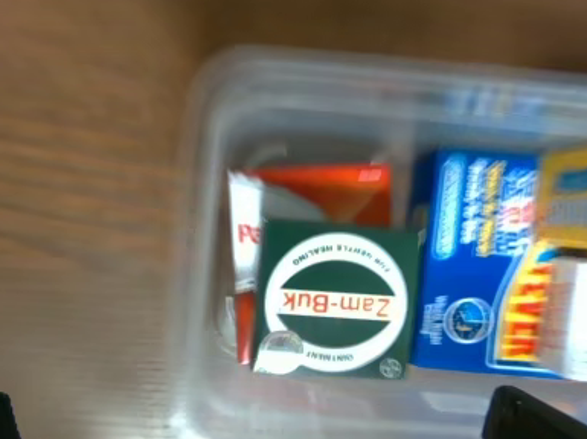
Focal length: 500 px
Tell me the along-axis distance from the gripper's tips to the blue box at (487, 269). Answer: 135 mm
You're looking through the wrist camera. How would you move to aim straight at the container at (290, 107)? Answer: right: 27 mm, up: 21 mm
What is the distance between the camera and the small green Zam-Buk box at (337, 270)? Answer: 205 mm
